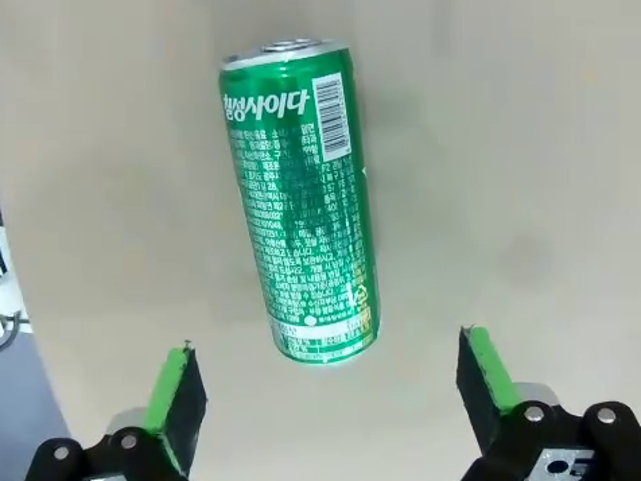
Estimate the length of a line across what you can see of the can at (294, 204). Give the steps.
Actual span ≈ 4.8 cm
Endpoints: (243, 212), (367, 193)
Span in the image = √((367 - 243)² + (212 - 193)²) = 125 px
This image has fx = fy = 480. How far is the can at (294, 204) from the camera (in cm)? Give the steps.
Distance from the camera = focal length × actual span / span in the image = 480 × 4.8 / 125 = 18.4 cm
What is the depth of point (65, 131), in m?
0.20
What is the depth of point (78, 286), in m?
0.23
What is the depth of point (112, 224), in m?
0.22
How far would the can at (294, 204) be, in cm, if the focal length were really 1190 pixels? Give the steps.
Distance from the camera = focal length × actual span / span in the image = 1190 × 4.8 / 125 = 45.7 cm
